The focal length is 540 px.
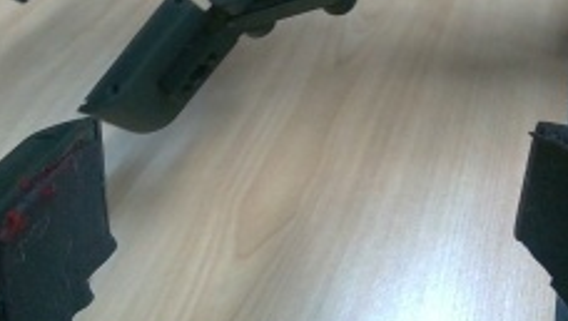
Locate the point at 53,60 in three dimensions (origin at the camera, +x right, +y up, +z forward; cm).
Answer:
(-11.3, 4.9, 25.7)

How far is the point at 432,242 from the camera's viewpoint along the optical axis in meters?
0.234

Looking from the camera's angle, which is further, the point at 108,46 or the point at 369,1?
the point at 369,1

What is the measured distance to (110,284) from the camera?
0.200 metres

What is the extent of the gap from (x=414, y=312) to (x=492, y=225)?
0.060m

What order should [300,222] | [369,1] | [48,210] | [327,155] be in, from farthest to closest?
[369,1] > [327,155] > [300,222] > [48,210]

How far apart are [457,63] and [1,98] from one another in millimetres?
239

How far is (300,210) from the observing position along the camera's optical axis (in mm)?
234

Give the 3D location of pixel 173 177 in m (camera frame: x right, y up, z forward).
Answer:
(-0.048, -0.007, 0.232)

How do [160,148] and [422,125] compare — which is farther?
[422,125]

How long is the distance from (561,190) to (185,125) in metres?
0.185

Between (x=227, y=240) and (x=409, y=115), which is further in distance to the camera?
(x=409, y=115)

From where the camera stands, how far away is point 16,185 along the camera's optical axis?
0.072 meters

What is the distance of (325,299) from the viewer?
0.210 m

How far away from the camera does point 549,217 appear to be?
92 mm

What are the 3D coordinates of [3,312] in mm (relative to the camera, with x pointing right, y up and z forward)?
(-34, -19, 65)

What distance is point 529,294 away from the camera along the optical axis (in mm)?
227

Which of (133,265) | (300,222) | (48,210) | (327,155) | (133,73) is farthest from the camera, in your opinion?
(327,155)

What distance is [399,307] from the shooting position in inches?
8.41

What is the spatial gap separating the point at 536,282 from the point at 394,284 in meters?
0.062

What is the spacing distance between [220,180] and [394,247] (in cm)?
7.9

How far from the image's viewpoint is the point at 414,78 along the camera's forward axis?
0.296 meters
